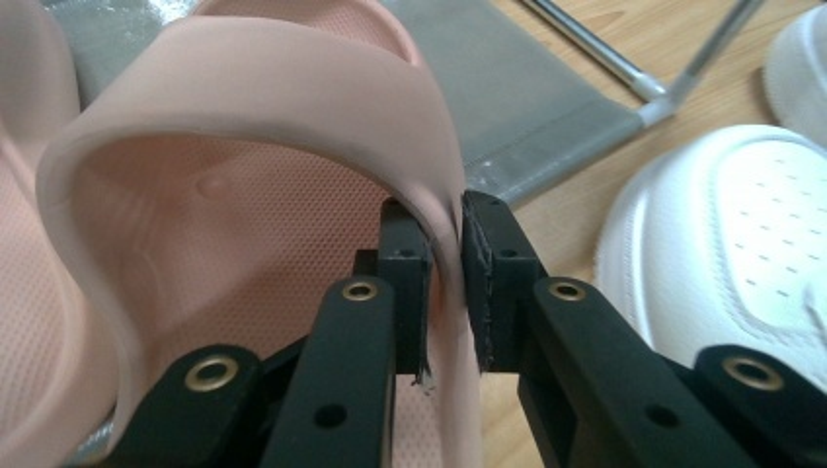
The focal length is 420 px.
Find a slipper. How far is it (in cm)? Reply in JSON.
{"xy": [59, 371], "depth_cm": 11.8}
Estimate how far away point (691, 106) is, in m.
0.246
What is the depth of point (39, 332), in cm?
12.3
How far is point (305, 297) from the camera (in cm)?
13.8
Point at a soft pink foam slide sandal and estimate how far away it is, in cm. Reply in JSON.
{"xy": [305, 92], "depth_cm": 8.7}
